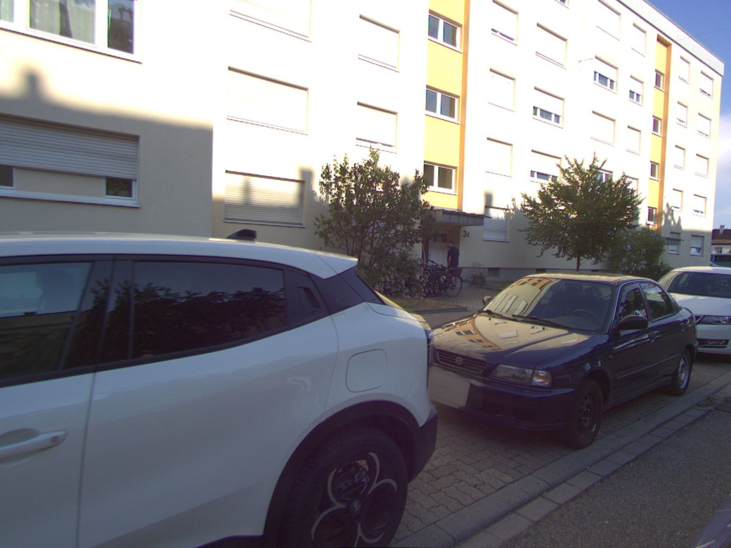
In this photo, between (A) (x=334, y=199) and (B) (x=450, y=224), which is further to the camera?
(B) (x=450, y=224)

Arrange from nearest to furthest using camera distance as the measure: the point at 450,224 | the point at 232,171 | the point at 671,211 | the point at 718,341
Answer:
the point at 718,341, the point at 232,171, the point at 450,224, the point at 671,211

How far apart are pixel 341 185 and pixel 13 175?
23.6 feet

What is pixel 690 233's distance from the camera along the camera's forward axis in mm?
30391

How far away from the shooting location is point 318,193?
47.0 ft

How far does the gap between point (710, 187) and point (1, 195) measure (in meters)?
39.6

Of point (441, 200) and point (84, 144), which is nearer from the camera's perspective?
point (84, 144)

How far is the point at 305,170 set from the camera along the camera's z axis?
14.0m

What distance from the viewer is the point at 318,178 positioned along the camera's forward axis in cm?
1430

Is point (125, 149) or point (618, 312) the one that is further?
point (125, 149)

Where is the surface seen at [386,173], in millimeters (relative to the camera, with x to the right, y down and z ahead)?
(614, -2768, 12912)

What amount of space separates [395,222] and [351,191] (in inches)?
61.7

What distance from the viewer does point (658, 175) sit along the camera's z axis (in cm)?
2808

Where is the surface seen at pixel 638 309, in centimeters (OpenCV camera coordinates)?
(297, 37, 482)

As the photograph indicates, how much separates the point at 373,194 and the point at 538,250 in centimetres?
1127

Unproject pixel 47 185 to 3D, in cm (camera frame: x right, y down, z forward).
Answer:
(-609, -163, 892)

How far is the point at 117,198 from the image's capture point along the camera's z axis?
30.2ft

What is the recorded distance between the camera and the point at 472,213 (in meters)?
16.6

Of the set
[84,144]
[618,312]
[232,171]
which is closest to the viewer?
[618,312]

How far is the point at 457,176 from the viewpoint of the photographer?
59.5 feet

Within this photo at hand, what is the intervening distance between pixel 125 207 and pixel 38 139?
1752 millimetres

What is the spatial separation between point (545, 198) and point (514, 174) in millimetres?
2556

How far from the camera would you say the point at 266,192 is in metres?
13.5
